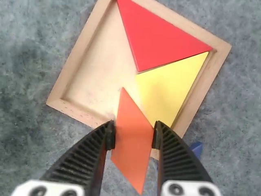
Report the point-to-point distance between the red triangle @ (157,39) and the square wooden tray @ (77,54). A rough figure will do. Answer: 7 cm
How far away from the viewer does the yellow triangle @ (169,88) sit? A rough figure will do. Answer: 17 cm
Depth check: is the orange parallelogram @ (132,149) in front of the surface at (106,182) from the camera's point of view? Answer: yes
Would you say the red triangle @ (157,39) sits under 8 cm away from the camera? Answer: no
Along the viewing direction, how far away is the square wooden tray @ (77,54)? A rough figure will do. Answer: 17 cm
